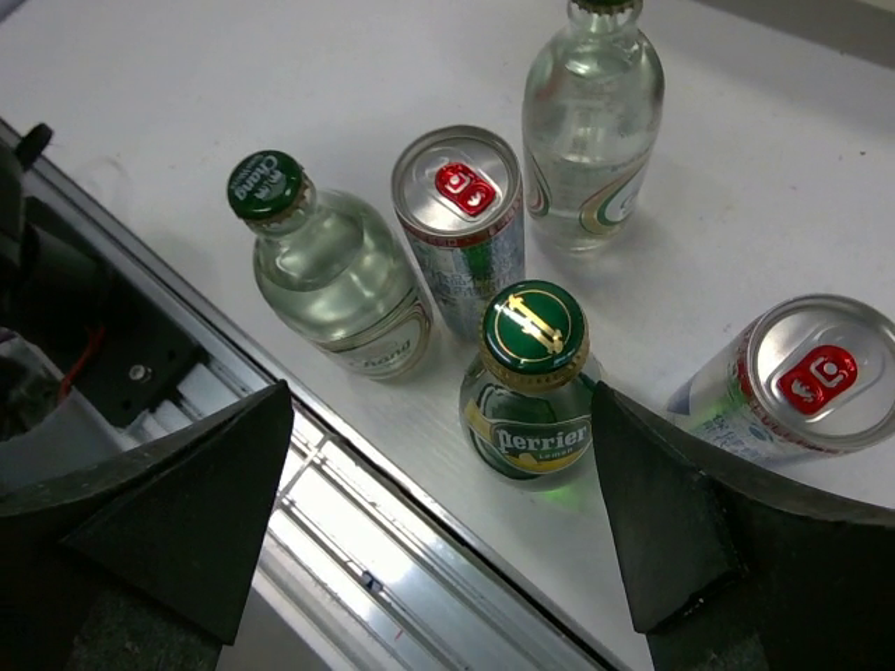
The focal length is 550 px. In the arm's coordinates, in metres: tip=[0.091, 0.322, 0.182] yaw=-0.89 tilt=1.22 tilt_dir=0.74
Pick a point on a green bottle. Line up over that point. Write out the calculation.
Green bottle: at (533, 373)
Going straight down, the gripper lands at: (473, 434)
Offset right in the picture ≈ 0.027 m
Offset up in the picture ≈ 0.003 m
Picture right, in the arm's axes = (cos(yaw), sin(yaw)) = (cos(-0.89), sin(-0.89)) = (0.629, -0.777)
Picture up, in the arm's axes = (-sin(yaw), cos(yaw)) = (0.777, 0.629)
Move = offset right × picture right + offset up × picture up = 0.027 × (0.629, -0.777) + 0.003 × (0.777, 0.629) = (0.019, -0.019) m
Target = tip + move = (0.091, 0.322) + (0.019, -0.019) = (0.110, 0.303) m
Distance to move = √(0.019² + (-0.019)²) = 0.027 m
Lined up already (within 0.02 m)? 0.027 ≥ 0.02, so no
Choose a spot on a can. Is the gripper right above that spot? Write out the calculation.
Can: at (800, 385)
Going straight down, the gripper lands at: (473, 434)
Offset right in the picture ≈ 0.108 m
Offset up in the picture ≈ 0.010 m
Picture right, in the arm's axes = (cos(yaw), sin(yaw)) = (cos(-0.89), sin(-0.89)) = (0.629, -0.777)
Picture up, in the arm's axes = (-sin(yaw), cos(yaw)) = (0.777, 0.629)
Move = offset right × picture right + offset up × picture up = 0.108 × (0.629, -0.777) + 0.010 × (0.777, 0.629) = (0.076, -0.078) m
Target = tip + move = (0.091, 0.322) + (0.076, -0.078) = (0.167, 0.244) m
Distance to move = √(0.076² + (-0.078)²) = 0.109 m
Lined up (within 0.02 m)? 0.109 ≥ 0.02, so no
